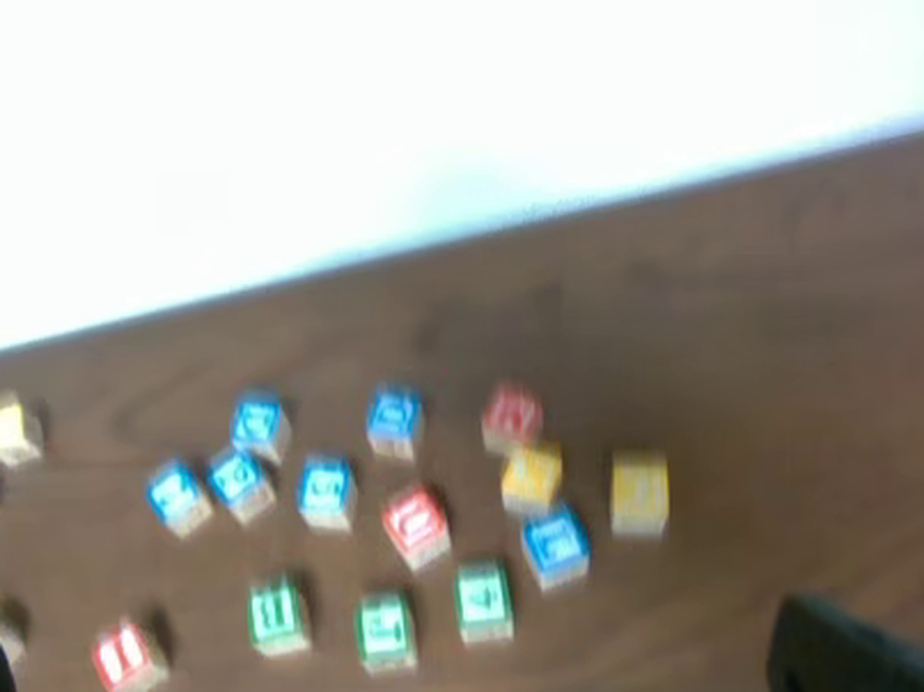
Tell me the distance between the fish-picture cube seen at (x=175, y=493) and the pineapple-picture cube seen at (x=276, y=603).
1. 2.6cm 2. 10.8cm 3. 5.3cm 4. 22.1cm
2
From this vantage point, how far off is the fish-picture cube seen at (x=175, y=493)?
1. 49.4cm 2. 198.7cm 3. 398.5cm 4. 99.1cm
1
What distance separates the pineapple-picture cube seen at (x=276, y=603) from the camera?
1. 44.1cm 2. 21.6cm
1
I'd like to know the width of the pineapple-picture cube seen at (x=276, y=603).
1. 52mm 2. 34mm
2
